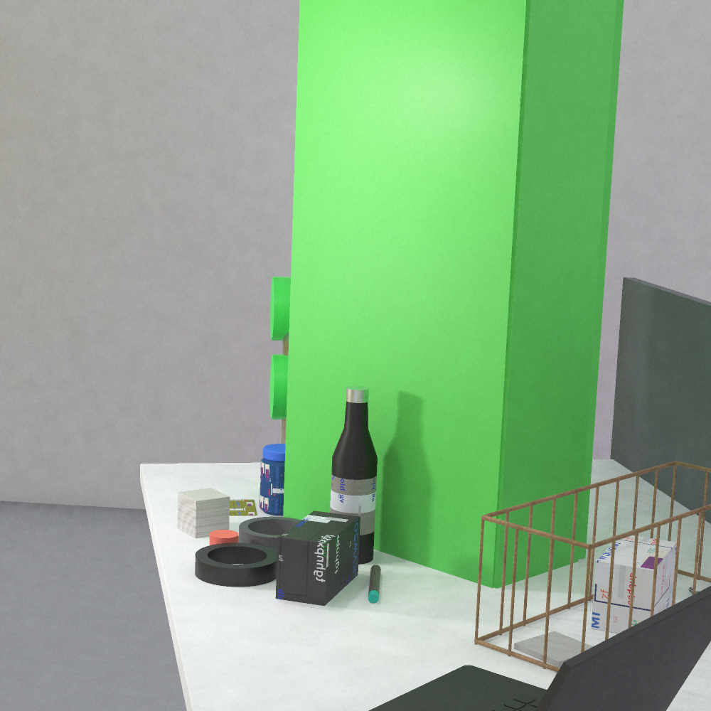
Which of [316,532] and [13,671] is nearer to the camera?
[316,532]

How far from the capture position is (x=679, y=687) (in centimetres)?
138.9

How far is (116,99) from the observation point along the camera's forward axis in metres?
5.182

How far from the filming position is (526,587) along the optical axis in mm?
1700

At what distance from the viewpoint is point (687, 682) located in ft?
5.103

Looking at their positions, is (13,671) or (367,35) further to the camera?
(13,671)

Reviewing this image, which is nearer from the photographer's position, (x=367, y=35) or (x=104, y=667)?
(x=367, y=35)

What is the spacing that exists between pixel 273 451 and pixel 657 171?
129.72 inches

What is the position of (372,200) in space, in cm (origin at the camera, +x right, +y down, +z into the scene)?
(2.2, -20.6, 192.2)

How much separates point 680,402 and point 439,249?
0.628 m

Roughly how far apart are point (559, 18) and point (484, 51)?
3.90 inches

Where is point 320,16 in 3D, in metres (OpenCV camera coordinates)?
(-0.047, -0.456, 1.957)

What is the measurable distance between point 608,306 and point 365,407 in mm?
3407

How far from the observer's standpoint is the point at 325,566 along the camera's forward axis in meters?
1.740

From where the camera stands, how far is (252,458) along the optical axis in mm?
5365

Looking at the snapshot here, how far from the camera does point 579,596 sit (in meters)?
1.822

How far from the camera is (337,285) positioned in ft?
6.503

